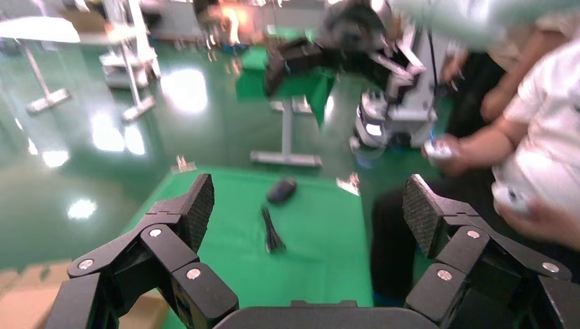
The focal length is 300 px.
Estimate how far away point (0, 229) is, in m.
1.602
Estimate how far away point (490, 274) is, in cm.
9.8
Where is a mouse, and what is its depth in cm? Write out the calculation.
Location: (281, 190)
Edge pixels: (269, 202), (295, 180)
Size in pixels = √((295 − 269)² + (202 − 180)²) = 34 px
True size ≈ 9.2 cm
Distance from the camera = focal length × true size / size in pixels = 300 × 9.2 / 34 = 81.2 cm
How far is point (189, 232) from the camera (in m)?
0.120
